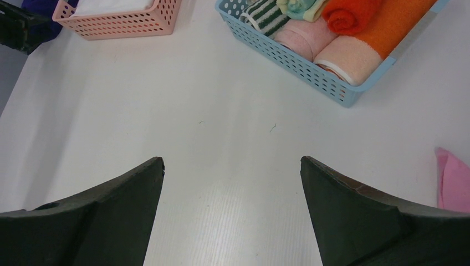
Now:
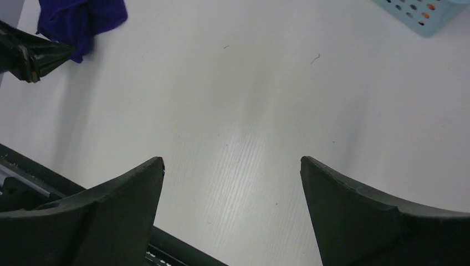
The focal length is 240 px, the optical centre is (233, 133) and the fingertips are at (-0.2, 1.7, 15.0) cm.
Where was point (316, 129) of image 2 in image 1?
[281, 183]
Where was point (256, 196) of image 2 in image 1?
[238, 250]
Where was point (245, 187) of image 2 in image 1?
[227, 242]
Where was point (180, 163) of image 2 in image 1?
[167, 227]
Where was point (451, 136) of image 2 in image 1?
[380, 179]
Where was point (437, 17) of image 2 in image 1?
[348, 97]
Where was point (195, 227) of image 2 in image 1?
out of view
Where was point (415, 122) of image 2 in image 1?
[353, 171]
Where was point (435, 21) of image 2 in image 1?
[348, 99]
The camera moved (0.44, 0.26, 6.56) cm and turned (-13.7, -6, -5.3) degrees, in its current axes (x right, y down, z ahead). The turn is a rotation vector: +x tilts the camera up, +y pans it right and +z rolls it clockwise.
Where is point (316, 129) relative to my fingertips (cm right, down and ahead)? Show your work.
Match in image 1: (281, 183)
Lens distortion: small
With the camera's turn undone = (281, 183) rotated by (13.7, 6, 5.3) degrees = (304, 131)
Disparity in x = 304 − 316 = -12 px
Pixels from centre = 304 − 233 = 71 px
Depth = (focal length × move right − pixels from centre × move ahead) ÷ disparity = (240 × 0.44 − 71 × 6.56) ÷ (-12) = (105.6 − 465.76) ÷ (-12) = -360.16 ÷ (-12) = 30.0 cm
Right of the camera = (x − centre x) × depth ÷ focal length = (316 − 233) × 30.0 ÷ 240 = 10.4 cm
Down from the camera = (y − centre y) × depth ÷ focal length = (129 − 133) × 30.0 ÷ 240 = -0.5 cm
Offset = (right, down, depth) − fingertips = (10.4, -0.5, 30.0) − (-0.2, 1.7, 15.0) = (10.6, -2.2, 15.0) cm
Is that point where the fingertips would close? no
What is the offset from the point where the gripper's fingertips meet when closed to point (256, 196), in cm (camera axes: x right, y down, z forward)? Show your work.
Match in image 1: (238, 250)
Lens distortion: small
With the camera's turn undone = (238, 250) rotated by (13.7, 6, 5.3) degrees = (254, 187)
Disparity in y = 187 − 196 = -9 px, too small to triangulate
Depth ≈ 32.9 cm
Right of the camera = (x − centre x) × depth ÷ focal length = (256 − 233) × 32.9 ÷ 240 = 3.2 cm
Down from the camera = (y − centre y) × depth ÷ focal length = (196 − 133) × 32.9 ÷ 240 = 8.6 cm
Offset = (right, down, depth) − fingertips = (3.2, 8.6, 32.9) − (-0.2, 1.7, 15.0) = (3.4, 6.9, 17.9) cm
Is that point where the fingertips would close? no
